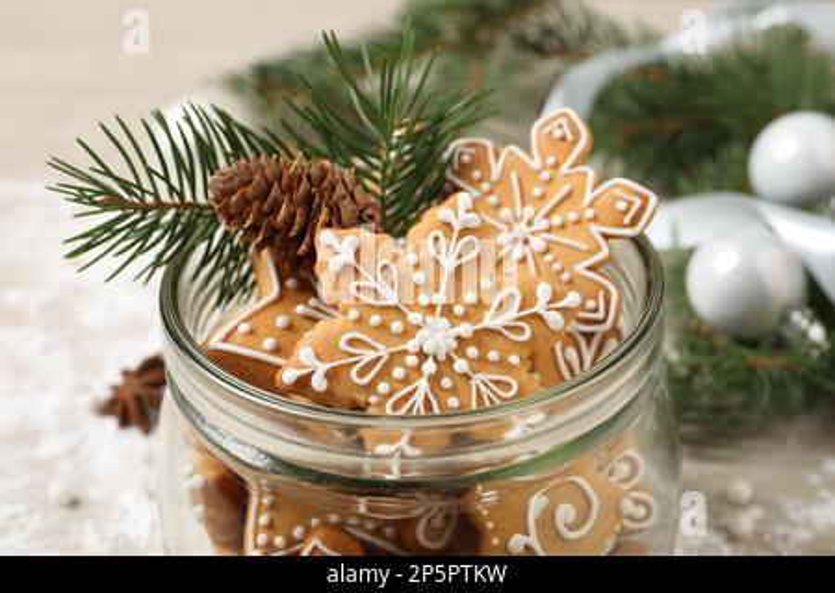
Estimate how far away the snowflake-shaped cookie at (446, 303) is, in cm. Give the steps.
Opposite edges: (276, 378), (563, 378)
True span ≈ 5.9 cm
Span in pixels = 563 − 276 = 287 px
Focal length ≈ 2030 px
Distance from the camera = focal length × true span ÷ span in pixels = 2030 × 5.9 ÷ 287 = 41.7 cm
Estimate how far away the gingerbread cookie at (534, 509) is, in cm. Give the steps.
Opposite edges: (468, 509), (621, 509)
True span ≈ 3.2 cm
Span in pixels = 621 − 468 = 153 px
Distance from the camera = focal length × true span ÷ span in pixels = 2030 × 3.2 ÷ 153 = 42.5 cm
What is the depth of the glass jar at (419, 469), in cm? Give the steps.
Opposite edges: (160, 410), (671, 407)
True span ≈ 10.7 cm
Span in pixels = √((671 − 160)² + (410 − 407)²) = 511 px
Distance from the camera = focal length × true span ÷ span in pixels = 2030 × 10.7 ÷ 511 = 42.5 cm
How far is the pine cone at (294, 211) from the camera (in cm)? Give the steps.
Opposite edges: (213, 211), (380, 211)
True span ≈ 3.4 cm
Span in pixels = 380 − 213 = 167 px
Distance from the camera = focal length × true span ÷ span in pixels = 2030 × 3.4 ÷ 167 = 41.3 cm
